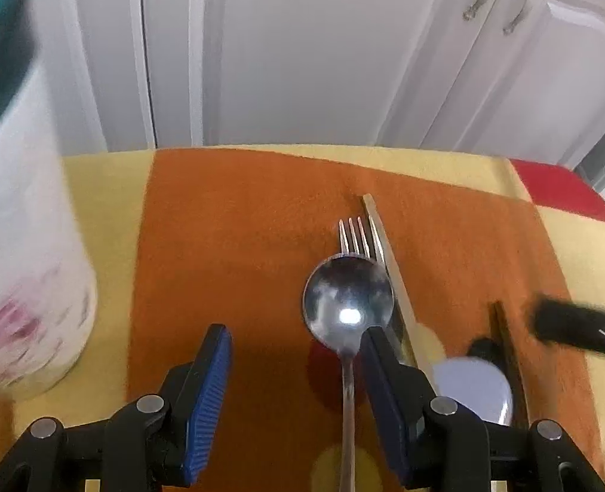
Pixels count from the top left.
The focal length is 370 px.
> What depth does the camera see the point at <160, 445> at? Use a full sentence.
The range from the camera to the point at <160, 445> is 0.07 meters.
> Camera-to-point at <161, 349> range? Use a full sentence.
Seen from the camera, the point at <161, 349> lies at a depth of 0.14 meters.
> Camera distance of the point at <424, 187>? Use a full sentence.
The point at <424, 187> appears at a camera distance of 0.22 meters.
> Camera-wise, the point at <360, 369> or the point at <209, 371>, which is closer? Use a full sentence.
Out of the point at <360, 369> and the point at <209, 371>, closest to the camera is the point at <209, 371>.
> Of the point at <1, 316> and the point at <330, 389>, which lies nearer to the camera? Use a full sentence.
Checking the point at <1, 316> against the point at <330, 389>, the one with less depth is the point at <1, 316>.
